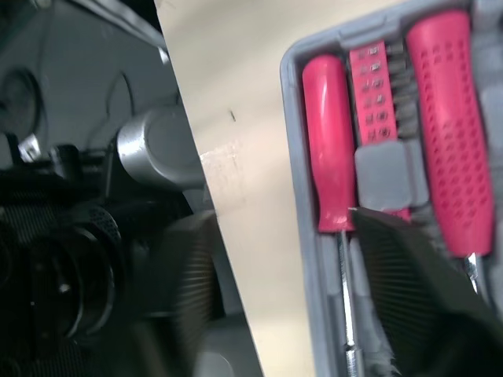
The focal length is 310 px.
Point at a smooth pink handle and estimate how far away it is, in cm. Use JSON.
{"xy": [437, 39], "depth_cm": 13.4}
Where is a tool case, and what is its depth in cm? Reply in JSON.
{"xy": [391, 177], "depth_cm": 14.5}
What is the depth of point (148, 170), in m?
0.34
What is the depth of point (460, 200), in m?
0.13
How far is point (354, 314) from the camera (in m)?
0.15
